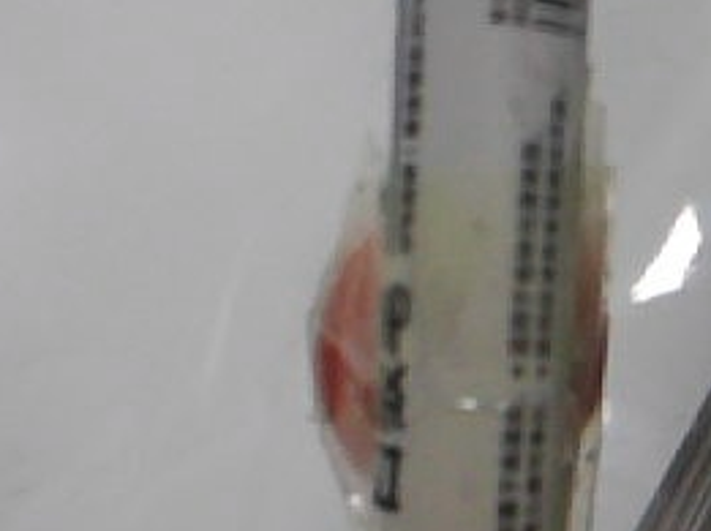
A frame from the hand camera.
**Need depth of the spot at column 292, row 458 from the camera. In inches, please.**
8.5

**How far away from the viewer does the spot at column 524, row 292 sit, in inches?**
4.0

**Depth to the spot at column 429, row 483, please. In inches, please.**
4.1

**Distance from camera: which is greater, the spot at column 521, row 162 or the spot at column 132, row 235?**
spot at column 132, row 235

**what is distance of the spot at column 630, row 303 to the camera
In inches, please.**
10.0

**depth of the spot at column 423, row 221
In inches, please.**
4.0

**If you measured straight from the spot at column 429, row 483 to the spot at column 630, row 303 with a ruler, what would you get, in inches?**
6.2

